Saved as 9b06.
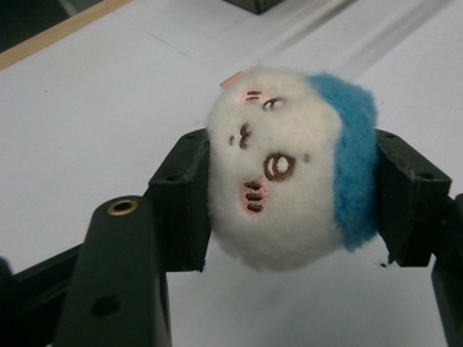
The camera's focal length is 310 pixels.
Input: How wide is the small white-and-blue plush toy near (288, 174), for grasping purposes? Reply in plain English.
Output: 5.1 centimetres, roughly.
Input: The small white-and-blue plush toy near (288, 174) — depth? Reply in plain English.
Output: Depth: 9.2 centimetres.
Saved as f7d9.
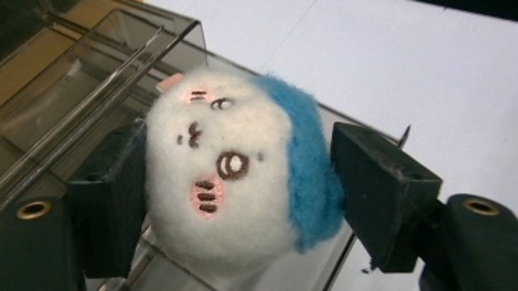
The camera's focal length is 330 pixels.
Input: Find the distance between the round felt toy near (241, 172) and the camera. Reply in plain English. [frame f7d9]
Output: Roughly 9.0 centimetres.
